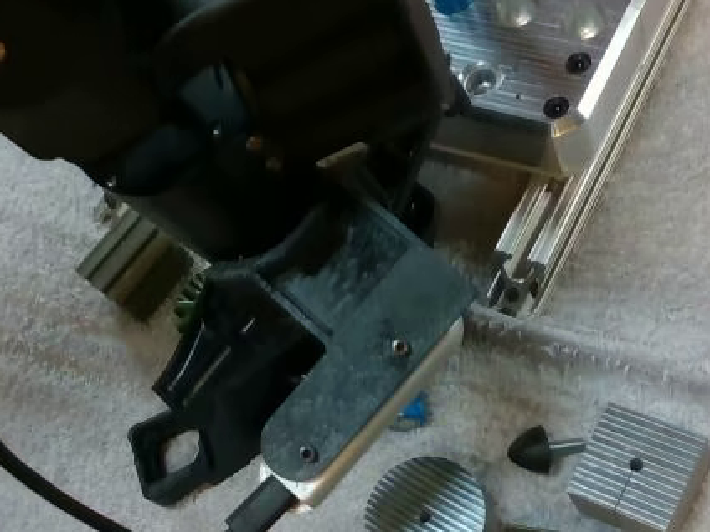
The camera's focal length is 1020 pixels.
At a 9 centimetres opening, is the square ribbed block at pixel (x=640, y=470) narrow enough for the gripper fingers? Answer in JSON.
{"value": true}

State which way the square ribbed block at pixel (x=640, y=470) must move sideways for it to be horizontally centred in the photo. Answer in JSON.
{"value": "left"}

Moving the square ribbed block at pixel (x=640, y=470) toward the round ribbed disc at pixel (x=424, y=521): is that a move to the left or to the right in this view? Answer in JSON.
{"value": "left"}

